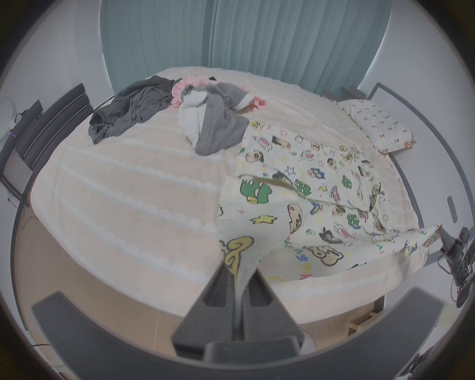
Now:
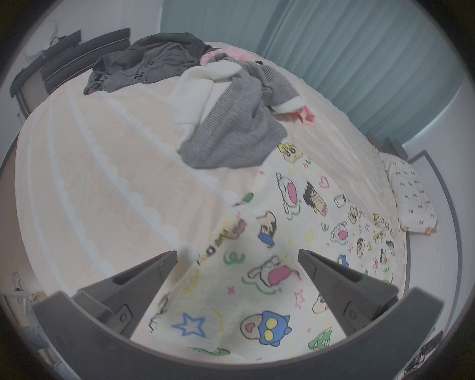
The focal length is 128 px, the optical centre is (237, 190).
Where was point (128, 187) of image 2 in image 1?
[174, 175]
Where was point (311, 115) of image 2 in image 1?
[262, 101]
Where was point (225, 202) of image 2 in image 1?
[229, 163]
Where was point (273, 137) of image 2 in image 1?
[241, 125]
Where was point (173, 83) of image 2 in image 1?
[166, 116]
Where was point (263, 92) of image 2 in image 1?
[225, 101]
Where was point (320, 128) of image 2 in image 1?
[273, 106]
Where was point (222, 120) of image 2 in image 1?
[211, 125]
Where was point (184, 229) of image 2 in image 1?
[215, 181]
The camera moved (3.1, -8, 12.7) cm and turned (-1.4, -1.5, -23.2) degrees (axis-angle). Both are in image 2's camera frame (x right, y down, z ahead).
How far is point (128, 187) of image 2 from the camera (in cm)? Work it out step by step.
Match in image 1: (174, 175)
Lens distortion: too large to triangulate
Depth by eye ≈ 12.5 cm
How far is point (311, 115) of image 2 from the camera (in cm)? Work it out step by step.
Match in image 1: (262, 101)
Lens distortion: too large to triangulate
Depth by eye ≈ 32.2 cm
